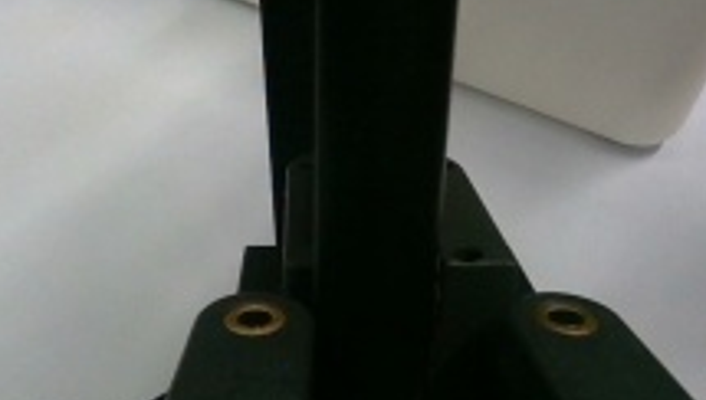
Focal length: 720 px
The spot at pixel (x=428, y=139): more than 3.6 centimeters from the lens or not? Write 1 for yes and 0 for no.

1

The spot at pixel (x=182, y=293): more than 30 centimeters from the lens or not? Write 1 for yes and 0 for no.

0

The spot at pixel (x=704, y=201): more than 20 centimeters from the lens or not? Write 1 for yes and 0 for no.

1

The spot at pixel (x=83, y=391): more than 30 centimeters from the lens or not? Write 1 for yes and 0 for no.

0

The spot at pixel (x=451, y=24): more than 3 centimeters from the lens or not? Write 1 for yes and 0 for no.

1

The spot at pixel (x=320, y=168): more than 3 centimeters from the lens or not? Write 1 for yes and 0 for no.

1

